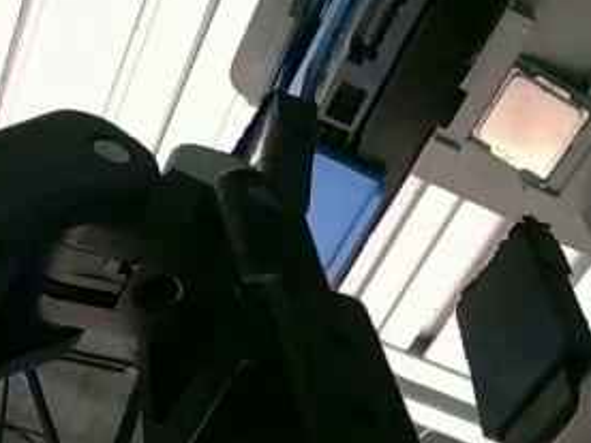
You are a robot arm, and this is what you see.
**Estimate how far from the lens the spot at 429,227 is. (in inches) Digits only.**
13.9

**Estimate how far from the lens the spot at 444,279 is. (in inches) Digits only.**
14.4

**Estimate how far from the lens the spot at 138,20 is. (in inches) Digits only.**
12.6

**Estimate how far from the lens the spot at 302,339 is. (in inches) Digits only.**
3.4

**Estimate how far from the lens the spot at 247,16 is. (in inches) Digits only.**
12.4

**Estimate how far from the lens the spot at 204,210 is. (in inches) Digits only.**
4.3

